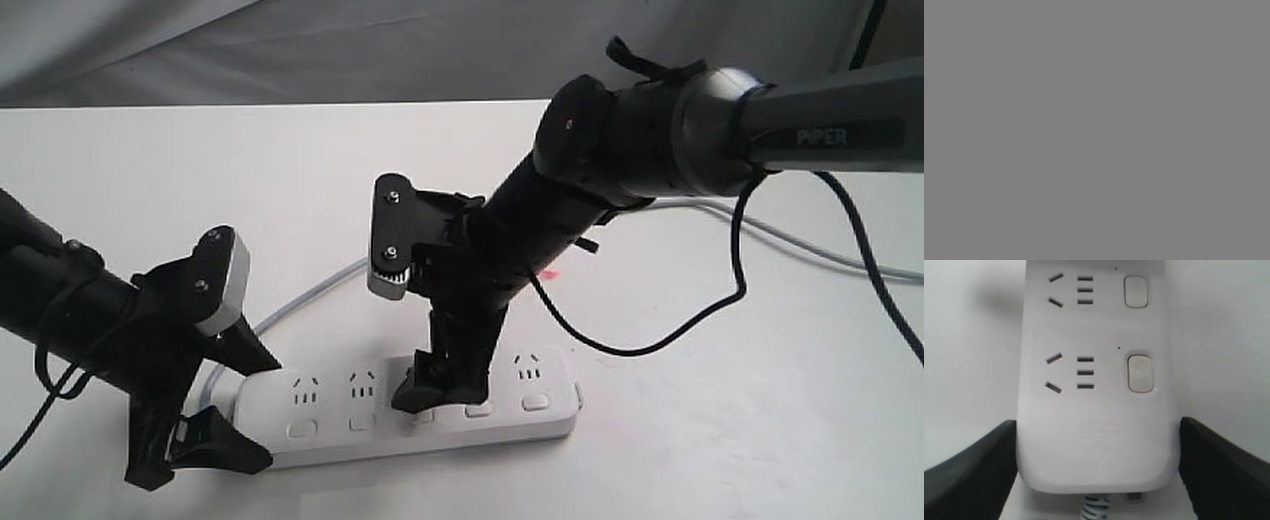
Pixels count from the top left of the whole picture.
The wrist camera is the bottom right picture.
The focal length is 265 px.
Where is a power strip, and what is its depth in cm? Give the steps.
Location: (1097, 444)
Edge pixels: (1020, 376), (1169, 376)
Size in pixels = 1169 - 1020 = 149 px
True size ≈ 6.1 cm
Depth = focal length * true size / size in pixels = 265 * 6.1 / 149 = 10.8 cm
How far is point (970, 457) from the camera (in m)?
0.085
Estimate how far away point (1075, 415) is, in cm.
10.3
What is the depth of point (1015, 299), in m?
0.155
